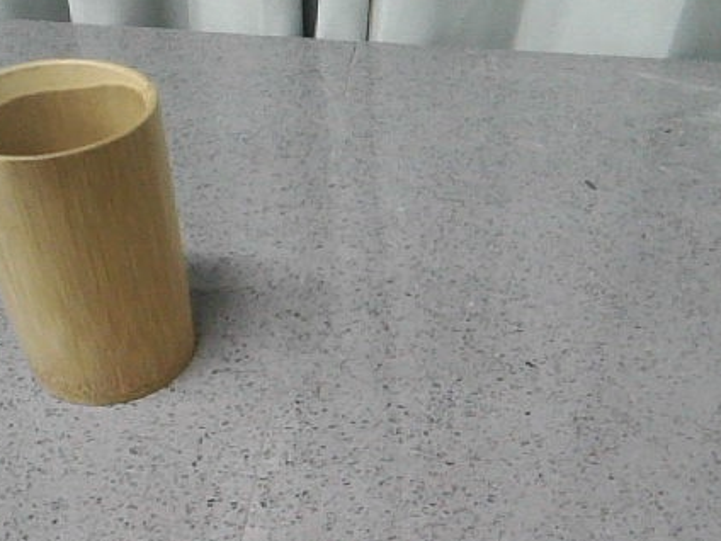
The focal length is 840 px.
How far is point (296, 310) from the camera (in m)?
0.436
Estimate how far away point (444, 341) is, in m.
0.421
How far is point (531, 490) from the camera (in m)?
0.355
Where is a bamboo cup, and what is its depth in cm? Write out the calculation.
Location: (85, 126)
Endpoints: (38, 61), (98, 403)
Apparent size = √((98 − 38)² + (403 − 61)²) = 347 px
Real size ≈ 14.5 cm
Distance from the camera = focal length × real size ÷ apparent size = 840 × 14.5 ÷ 347 = 35.1 cm
